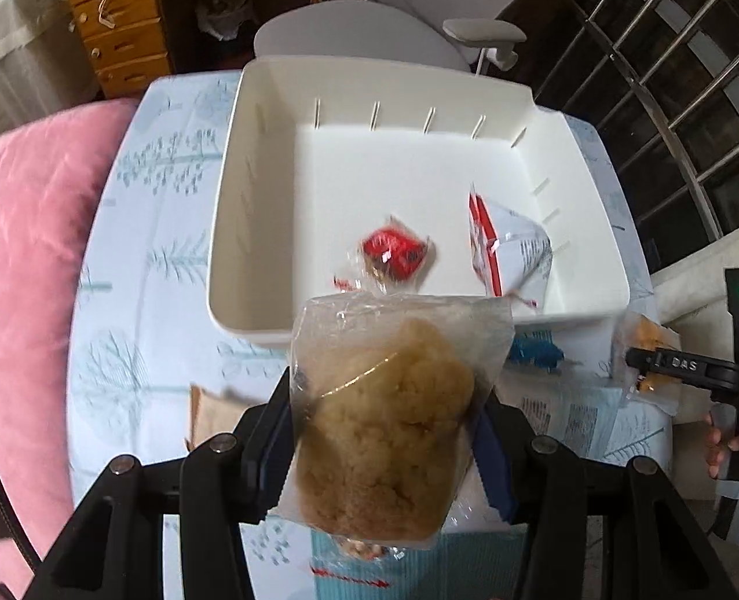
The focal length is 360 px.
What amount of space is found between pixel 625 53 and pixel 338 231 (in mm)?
715

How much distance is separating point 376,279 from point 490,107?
0.228 m

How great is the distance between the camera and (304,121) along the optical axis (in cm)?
32.9

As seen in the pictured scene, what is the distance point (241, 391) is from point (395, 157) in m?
0.262

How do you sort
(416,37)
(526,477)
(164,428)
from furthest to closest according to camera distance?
(416,37) > (164,428) > (526,477)

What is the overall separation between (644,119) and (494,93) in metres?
0.446

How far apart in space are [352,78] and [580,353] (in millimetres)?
347

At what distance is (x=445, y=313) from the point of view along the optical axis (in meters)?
0.105

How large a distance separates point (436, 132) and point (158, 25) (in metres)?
1.077

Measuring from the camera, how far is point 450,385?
0.094 m

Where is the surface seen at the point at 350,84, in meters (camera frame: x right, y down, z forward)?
(-0.019, -0.199, 0.290)

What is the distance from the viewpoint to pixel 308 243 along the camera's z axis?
11.73 inches

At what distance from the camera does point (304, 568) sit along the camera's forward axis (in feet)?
0.728

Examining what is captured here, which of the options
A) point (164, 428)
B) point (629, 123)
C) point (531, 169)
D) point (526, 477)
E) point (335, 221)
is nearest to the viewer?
point (526, 477)

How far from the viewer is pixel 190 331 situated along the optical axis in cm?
26.3

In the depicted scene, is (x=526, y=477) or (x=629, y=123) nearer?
(x=526, y=477)

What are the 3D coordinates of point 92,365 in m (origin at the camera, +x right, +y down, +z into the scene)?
(-0.238, 0.059, 0.237)

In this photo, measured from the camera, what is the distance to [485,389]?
0.320ft

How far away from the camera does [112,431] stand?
22.5 cm

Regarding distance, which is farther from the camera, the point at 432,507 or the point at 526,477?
the point at 432,507

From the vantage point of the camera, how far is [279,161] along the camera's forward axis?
31.6 centimetres

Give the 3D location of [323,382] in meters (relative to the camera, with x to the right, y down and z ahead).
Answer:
(-0.013, 0.023, 0.100)

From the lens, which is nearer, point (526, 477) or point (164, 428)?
point (526, 477)
